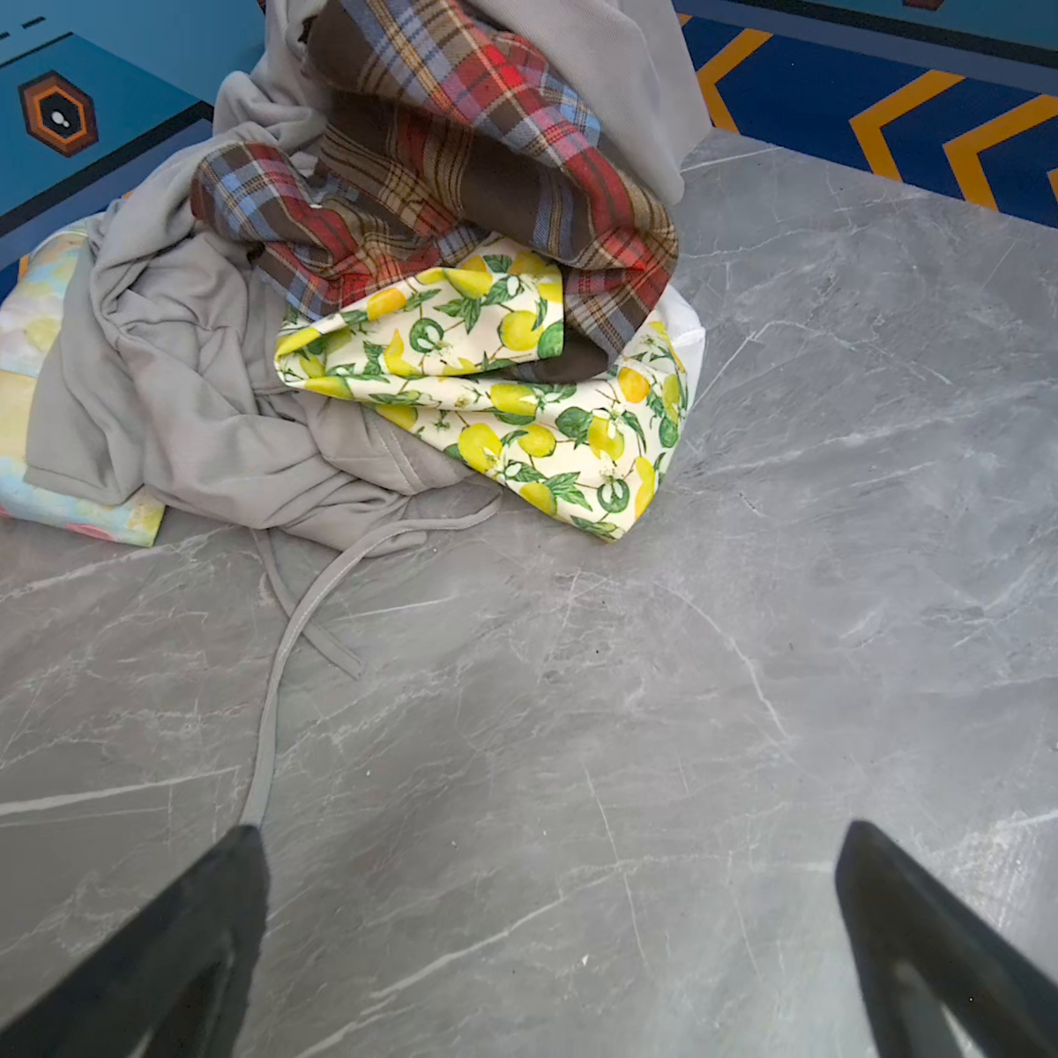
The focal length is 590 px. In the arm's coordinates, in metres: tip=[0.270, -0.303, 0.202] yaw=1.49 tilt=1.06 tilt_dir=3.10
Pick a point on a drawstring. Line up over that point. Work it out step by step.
Drawstring: at (278, 697)
Where the gripper would land: (578, 914)
Error right in the image ≈ -0.151 m
Error up in the image ≈ 0.090 m
Image right, in the arm's axes = (cos(yaw), sin(yaw)) = (cos(1.49), sin(1.49)) = (0.081, 0.997)
Image up, in the arm's axes = (-sin(yaw), cos(yaw)) = (-0.997, 0.081)
Move = error right · image right + error up · image up = -0.151 · (0.081, 0.997) + 0.090 · (-0.997, 0.081) = (-0.102, -0.143) m
Goal = tip + move = (0.270, -0.303) + (-0.102, -0.143) = (0.168, -0.446) m
Distance to move = √((-0.102)² + (-0.143)²) = 0.176 m
Lined up to begin with (within 0.02 m)? 0.176 ≥ 0.02, so no
